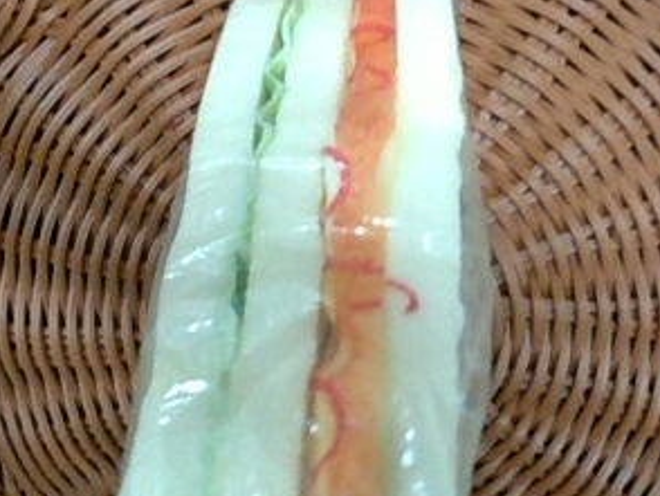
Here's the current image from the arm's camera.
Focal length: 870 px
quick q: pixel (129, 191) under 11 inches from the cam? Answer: yes
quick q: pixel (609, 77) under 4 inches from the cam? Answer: no
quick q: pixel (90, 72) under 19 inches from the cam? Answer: yes
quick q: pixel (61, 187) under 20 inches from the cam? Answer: yes
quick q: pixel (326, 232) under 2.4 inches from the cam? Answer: no
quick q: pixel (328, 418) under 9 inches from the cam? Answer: yes
